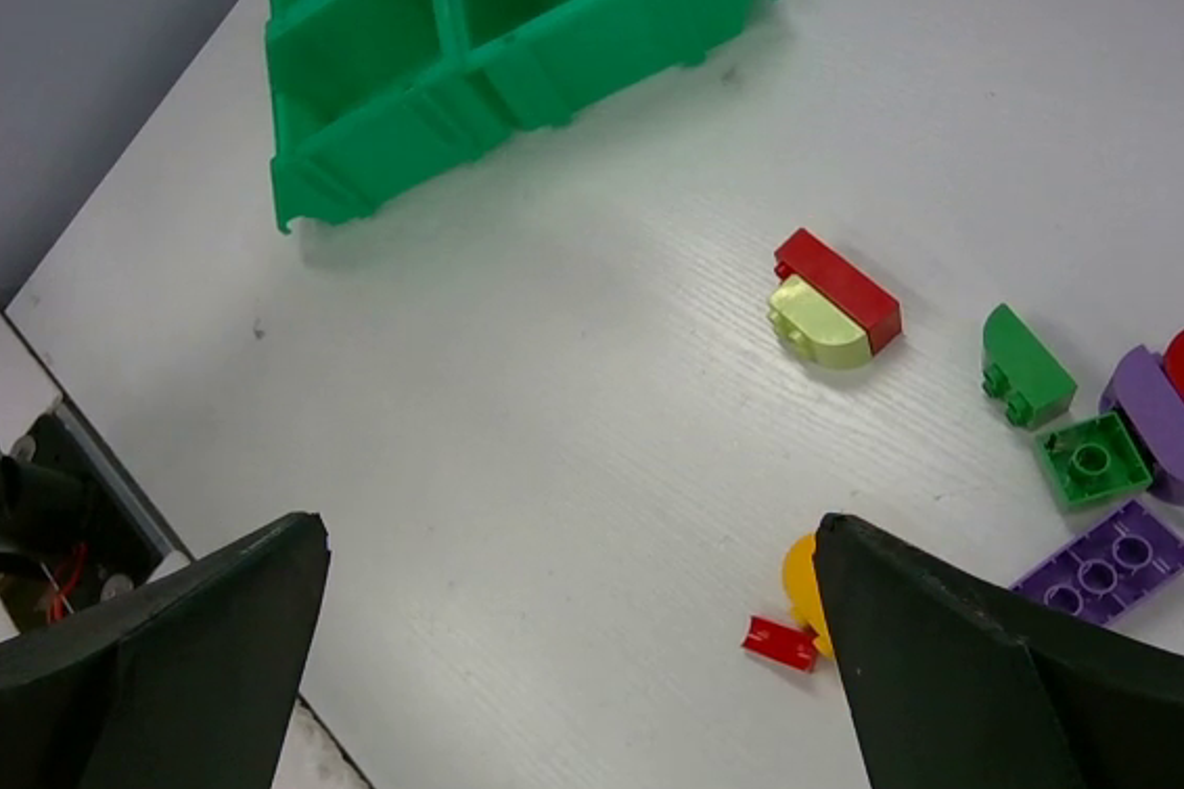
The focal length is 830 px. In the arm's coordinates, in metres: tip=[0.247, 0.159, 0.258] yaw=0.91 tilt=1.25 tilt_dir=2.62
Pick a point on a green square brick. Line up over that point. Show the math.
Green square brick: at (1097, 465)
Spot straight below the gripper: (790, 649)
Gap right in the picture ≈ 0.132 m
Gap up in the picture ≈ 0.068 m
Picture right, in the arm's axes = (cos(yaw), sin(yaw)) = (cos(0.91), sin(0.91)) = (0.614, 0.790)
Picture up, in the arm's axes = (-sin(yaw), cos(yaw)) = (-0.790, 0.614)
Move = gap right × picture right + gap up × picture up = 0.132 × (0.614, 0.790) + 0.068 × (-0.790, 0.614) = (0.027, 0.146) m
New position = tip + move = (0.247, 0.159) + (0.027, 0.146) = (0.274, 0.305) m
Distance to move = √(0.027² + 0.146²) = 0.148 m
Lined up before the move (within 0.02 m)? 0.148 ≥ 0.02, so no
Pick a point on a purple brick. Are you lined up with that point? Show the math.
Purple brick: at (1128, 555)
Spot straight below the gripper: (790, 649)
Gap right in the picture ≈ 0.135 m
Gap up in the picture ≈ 0.030 m
Picture right, in the arm's axes = (cos(yaw), sin(yaw)) = (cos(0.91), sin(0.91)) = (0.614, 0.790)
Picture up, in the arm's axes = (-sin(yaw), cos(yaw)) = (-0.790, 0.614)
Move = gap right × picture right + gap up × picture up = 0.135 × (0.614, 0.790) + 0.030 × (-0.790, 0.614) = (0.059, 0.125) m
New position = tip + move = (0.247, 0.159) + (0.059, 0.125) = (0.306, 0.284) m
Distance to move = √(0.059² + 0.125²) = 0.138 m
Lined up (within 0.02 m)? 0.138 ≥ 0.02, so no
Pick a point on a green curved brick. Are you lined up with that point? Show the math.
Green curved brick: at (1026, 377)
Spot straight below the gripper: (790, 649)
Gap right in the picture ≈ 0.111 m
Gap up in the picture ≈ 0.104 m
Picture right, in the arm's axes = (cos(yaw), sin(yaw)) = (cos(0.91), sin(0.91)) = (0.614, 0.790)
Picture up, in the arm's axes = (-sin(yaw), cos(yaw)) = (-0.790, 0.614)
Move = gap right × picture right + gap up × picture up = 0.111 × (0.614, 0.790) + 0.104 × (-0.790, 0.614) = (-0.014, 0.152) m
New position = tip + move = (0.247, 0.159) + (-0.014, 0.152) = (0.233, 0.311) m
Distance to move = √((-0.014)² + 0.152²) = 0.153 m
Lined up (within 0.02 m)? 0.153 ≥ 0.02, so no
